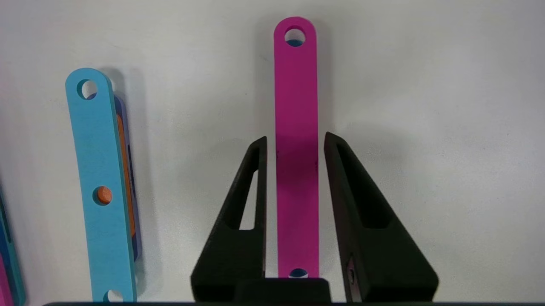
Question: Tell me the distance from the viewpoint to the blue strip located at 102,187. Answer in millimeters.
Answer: 131 millimetres

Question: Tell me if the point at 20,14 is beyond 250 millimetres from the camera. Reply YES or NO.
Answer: NO

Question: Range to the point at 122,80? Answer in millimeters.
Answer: 138 millimetres

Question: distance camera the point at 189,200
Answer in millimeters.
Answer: 140 millimetres

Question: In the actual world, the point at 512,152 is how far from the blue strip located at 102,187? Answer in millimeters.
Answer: 199 millimetres

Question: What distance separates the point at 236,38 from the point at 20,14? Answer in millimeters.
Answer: 109 millimetres

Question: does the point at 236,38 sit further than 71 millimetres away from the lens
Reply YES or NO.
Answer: YES

